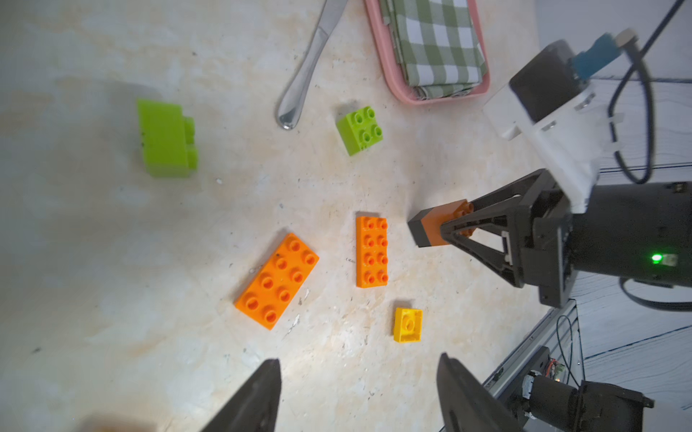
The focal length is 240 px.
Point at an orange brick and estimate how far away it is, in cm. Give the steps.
Pixel: (270, 293)
Endpoints: (262, 268), (296, 293)
Size in the image = sqrt((296 - 262)^2 + (293 - 268)^2) = 42 px
Real size: about 3.2 cm
Depth = focal length * real size / size in the image = 240 * 3.2 / 42 = 18.3 cm
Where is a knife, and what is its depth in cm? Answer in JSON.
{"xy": [289, 111], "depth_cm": 19.8}
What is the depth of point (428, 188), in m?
0.298
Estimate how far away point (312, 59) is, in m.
0.213
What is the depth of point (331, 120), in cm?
22.4
